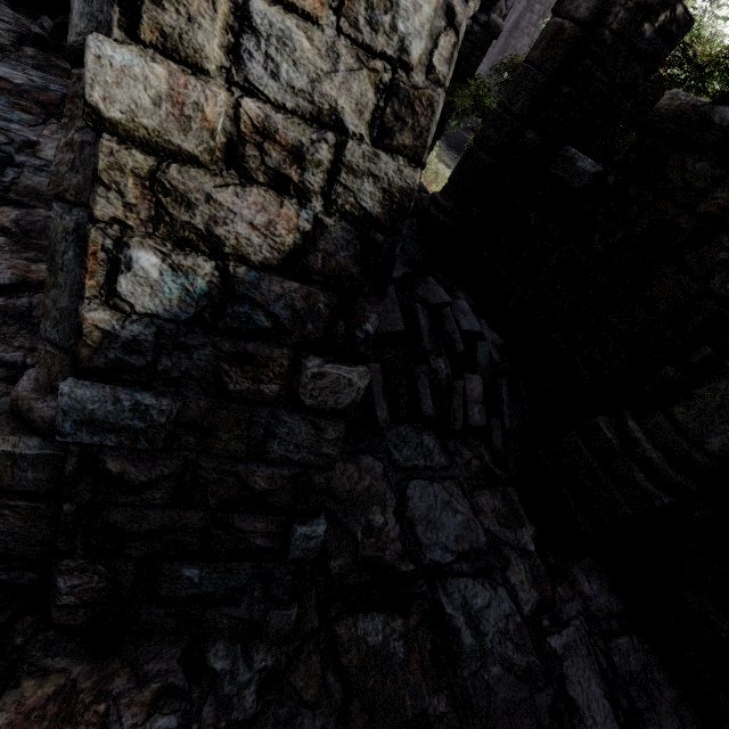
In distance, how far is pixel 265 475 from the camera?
6.50ft

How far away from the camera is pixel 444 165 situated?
810 inches

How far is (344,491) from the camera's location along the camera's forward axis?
10.9 feet

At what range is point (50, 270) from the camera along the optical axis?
5.88ft

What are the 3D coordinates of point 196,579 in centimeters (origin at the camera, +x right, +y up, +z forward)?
(-95, -122, 207)

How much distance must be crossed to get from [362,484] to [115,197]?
287 cm

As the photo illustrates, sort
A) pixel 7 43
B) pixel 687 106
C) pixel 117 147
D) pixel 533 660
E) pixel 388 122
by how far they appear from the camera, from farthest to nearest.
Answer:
pixel 7 43 → pixel 687 106 → pixel 533 660 → pixel 388 122 → pixel 117 147

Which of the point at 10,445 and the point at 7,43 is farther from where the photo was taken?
the point at 7,43

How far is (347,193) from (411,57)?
611 mm

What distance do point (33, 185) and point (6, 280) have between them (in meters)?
1.73

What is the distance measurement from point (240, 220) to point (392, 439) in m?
2.99

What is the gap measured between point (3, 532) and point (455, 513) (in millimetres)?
3433

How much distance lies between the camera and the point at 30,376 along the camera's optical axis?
80.4 inches

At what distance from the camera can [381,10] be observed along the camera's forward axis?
1.48m

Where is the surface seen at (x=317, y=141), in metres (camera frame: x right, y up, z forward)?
(-0.20, 0.96, 1.56)

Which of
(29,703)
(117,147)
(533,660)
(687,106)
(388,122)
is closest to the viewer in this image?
(117,147)

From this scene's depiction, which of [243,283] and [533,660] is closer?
[243,283]

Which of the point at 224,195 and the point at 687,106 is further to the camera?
the point at 687,106

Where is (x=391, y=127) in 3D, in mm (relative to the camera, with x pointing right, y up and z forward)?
(119, 1057, 1622)

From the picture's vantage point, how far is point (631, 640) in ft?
12.3

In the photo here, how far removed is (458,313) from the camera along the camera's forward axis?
5398 millimetres

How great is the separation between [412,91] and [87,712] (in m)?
3.34

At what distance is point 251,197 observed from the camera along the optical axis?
5.13ft
